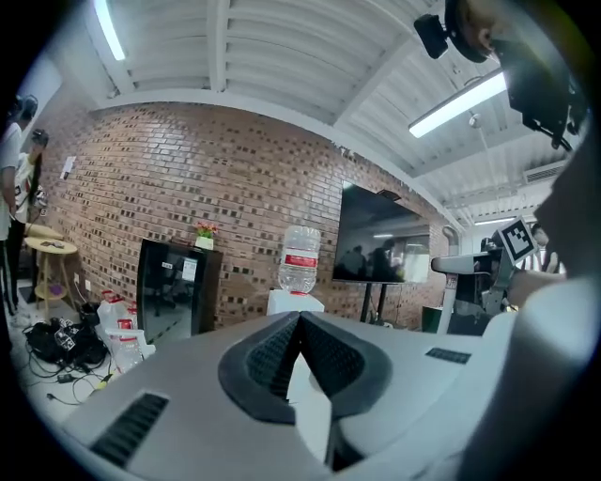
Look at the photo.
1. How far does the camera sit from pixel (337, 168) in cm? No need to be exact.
151 centimetres.
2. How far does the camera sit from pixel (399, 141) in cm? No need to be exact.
173 centimetres.
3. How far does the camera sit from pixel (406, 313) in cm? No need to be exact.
183 centimetres.
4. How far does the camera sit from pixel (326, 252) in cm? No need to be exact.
136 centimetres.
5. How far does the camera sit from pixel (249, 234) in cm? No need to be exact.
112 centimetres.
